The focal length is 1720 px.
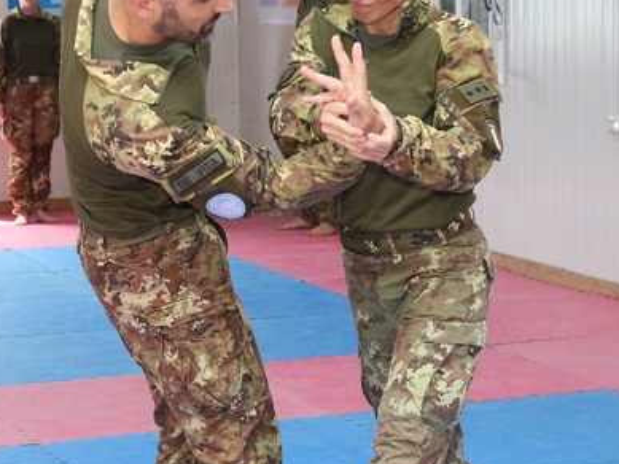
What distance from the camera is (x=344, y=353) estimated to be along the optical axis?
7.66 metres

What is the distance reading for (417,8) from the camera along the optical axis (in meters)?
3.72

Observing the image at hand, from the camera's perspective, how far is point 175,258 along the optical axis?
3.57m

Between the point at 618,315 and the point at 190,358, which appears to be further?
the point at 618,315

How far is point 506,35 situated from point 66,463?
4.92 meters

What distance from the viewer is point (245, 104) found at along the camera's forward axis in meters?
13.8

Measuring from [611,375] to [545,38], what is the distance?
2.90 metres

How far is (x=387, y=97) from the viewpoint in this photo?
12.2 ft

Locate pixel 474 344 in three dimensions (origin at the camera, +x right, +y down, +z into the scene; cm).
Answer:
(35, 24, 369)

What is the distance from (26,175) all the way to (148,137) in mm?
9582

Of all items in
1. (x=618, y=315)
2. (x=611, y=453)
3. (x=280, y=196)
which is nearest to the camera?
(x=280, y=196)

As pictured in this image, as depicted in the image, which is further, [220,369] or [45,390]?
[45,390]

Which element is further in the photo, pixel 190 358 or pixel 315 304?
pixel 315 304

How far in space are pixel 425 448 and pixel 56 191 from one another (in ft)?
34.3

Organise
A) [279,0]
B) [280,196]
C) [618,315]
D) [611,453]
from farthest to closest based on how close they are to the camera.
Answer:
[279,0]
[618,315]
[611,453]
[280,196]

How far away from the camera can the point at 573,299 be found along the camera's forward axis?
29.5 ft

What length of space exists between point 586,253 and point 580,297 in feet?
1.04

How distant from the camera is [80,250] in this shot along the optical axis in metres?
3.77

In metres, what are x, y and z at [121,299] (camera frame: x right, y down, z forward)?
(-0.39, 0.14, 3.61)

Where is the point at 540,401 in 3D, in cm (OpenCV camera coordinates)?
(89, 65, 667)

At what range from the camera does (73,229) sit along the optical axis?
40.3 ft

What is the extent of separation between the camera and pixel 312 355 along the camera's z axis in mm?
7634

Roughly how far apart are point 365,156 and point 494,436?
2.95 meters
